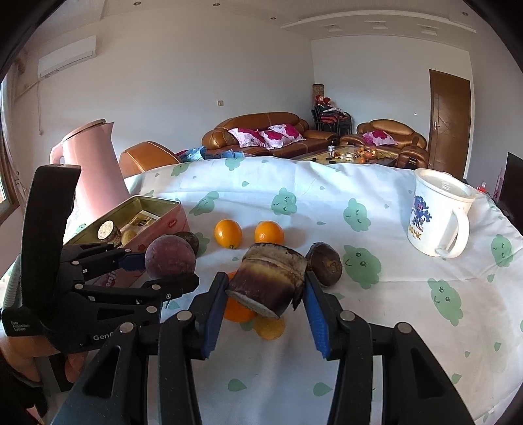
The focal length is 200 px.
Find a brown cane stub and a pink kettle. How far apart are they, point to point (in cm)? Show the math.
Brown cane stub: pixel (267, 279), depth: about 9.9 cm
Pink kettle: pixel (97, 196), depth: about 31.4 cm
Difference in the image plane: about 36.6 cm
Depth difference = 31.4 - 9.9 = 21.5 cm
Distance = sqrt(difference in the image plane^2 + depth difference^2) = sqrt(36.6^2 + 21.5^2) = 42.4 cm
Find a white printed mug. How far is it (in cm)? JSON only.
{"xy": [429, 216], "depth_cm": 18.5}
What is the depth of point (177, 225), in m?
0.273
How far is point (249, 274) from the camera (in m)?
0.102
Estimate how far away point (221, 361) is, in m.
0.132
